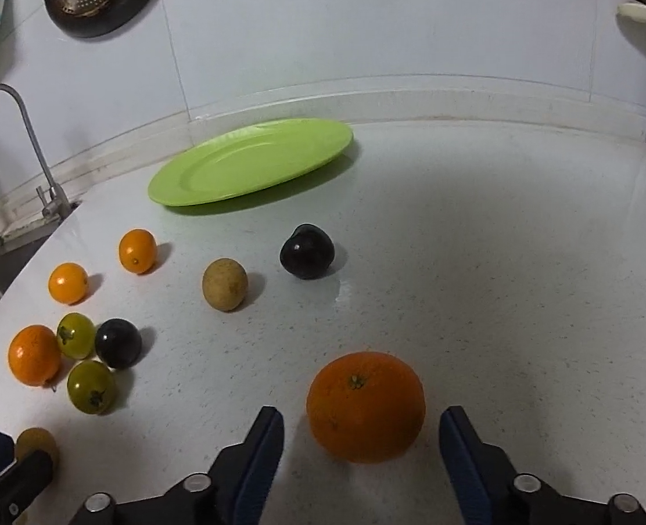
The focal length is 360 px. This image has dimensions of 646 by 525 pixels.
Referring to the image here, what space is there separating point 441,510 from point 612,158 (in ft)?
1.46

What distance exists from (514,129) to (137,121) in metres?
0.53

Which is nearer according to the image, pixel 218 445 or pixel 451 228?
pixel 218 445

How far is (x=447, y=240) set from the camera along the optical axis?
0.714ft

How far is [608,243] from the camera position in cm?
19.6

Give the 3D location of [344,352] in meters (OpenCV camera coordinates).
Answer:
(0.010, 0.041, 0.161)

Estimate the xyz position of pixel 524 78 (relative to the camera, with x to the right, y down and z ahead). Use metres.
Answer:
(0.266, -0.270, 0.394)

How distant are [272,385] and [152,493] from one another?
0.07 meters

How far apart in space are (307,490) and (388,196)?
0.22 meters

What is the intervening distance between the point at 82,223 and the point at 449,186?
417mm

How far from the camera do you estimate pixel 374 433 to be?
100 mm

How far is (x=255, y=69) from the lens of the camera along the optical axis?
42.8cm

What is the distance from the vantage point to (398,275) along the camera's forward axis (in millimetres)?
198

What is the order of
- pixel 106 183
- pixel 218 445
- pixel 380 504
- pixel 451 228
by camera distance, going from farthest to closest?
pixel 106 183 > pixel 451 228 > pixel 218 445 > pixel 380 504

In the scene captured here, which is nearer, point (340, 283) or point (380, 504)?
point (380, 504)

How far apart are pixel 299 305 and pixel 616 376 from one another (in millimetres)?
167

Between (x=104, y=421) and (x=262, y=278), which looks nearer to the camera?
(x=104, y=421)

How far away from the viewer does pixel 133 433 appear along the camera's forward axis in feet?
0.46

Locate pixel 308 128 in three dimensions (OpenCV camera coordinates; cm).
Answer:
(-2.0, -16.1, 40.6)

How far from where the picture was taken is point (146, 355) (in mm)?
180

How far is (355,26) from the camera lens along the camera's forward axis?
1.261 ft

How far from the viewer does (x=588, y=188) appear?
261 millimetres

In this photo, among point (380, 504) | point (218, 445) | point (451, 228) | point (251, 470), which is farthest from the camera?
point (451, 228)
